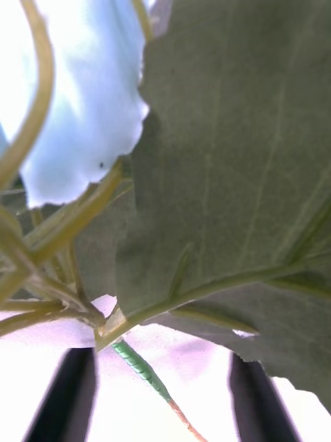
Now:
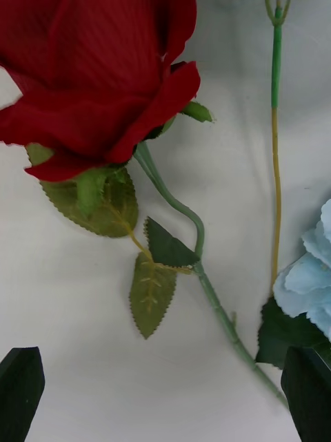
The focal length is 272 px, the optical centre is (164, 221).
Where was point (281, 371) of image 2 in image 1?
out of view
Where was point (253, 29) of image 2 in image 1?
out of view
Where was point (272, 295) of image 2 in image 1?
out of view
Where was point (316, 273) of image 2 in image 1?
out of view
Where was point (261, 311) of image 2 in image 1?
out of view
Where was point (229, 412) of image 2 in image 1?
out of view
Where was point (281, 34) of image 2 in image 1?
out of view
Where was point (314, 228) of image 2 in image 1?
out of view
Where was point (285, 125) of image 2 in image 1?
out of view
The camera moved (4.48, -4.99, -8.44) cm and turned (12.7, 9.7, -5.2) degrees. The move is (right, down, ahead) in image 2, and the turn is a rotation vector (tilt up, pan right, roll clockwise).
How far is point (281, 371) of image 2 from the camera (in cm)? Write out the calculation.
In image 1: out of view, so can't triangulate
Depth by eye ~ 21.4 cm
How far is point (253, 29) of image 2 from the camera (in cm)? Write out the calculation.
In image 1: out of view, so can't triangulate
Depth by eye ~ 15.2 cm
